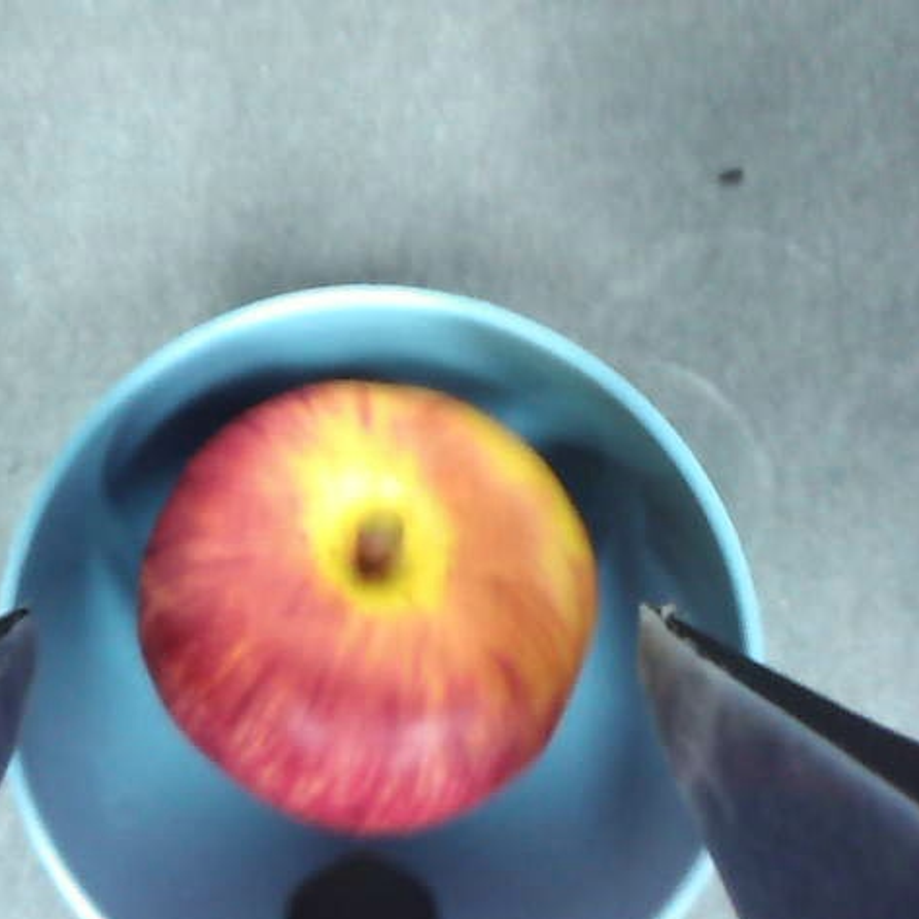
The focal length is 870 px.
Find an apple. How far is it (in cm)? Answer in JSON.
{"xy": [370, 603], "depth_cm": 13.1}
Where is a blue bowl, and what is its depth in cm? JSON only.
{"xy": [100, 525], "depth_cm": 15.9}
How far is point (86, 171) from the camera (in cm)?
20.5
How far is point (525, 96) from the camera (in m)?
0.197
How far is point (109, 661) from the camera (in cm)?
12.2
